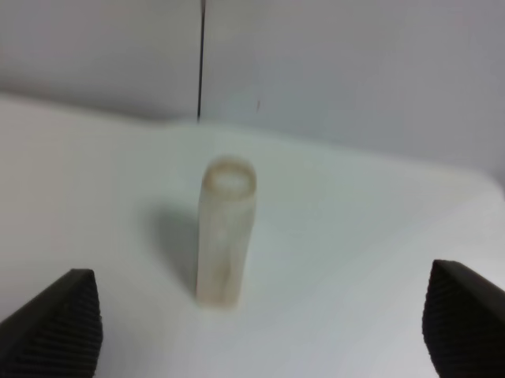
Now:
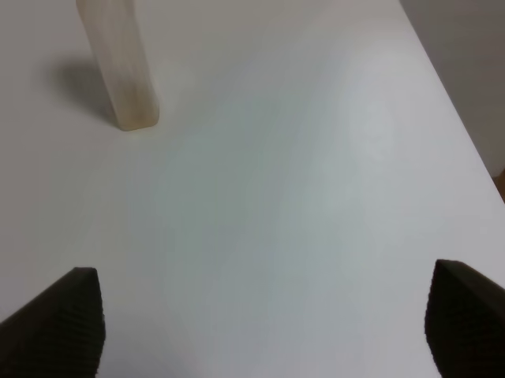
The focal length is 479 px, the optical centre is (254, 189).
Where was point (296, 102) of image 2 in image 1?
out of view
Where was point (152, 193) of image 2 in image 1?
out of view
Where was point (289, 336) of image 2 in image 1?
out of view
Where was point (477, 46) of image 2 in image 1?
out of view
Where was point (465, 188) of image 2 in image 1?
out of view
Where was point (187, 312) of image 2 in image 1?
out of view
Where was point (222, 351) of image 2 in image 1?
out of view
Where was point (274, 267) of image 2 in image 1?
out of view
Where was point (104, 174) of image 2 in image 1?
out of view
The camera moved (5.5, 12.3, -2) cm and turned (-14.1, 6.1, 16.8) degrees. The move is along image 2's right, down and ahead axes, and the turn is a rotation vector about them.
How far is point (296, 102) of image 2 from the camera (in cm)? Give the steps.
In image 1: out of view, so can't triangulate
Estimated depth: about 44.1 cm
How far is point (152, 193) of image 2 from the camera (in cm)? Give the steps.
In image 1: out of view, so can't triangulate
Estimated depth: about 37.6 cm
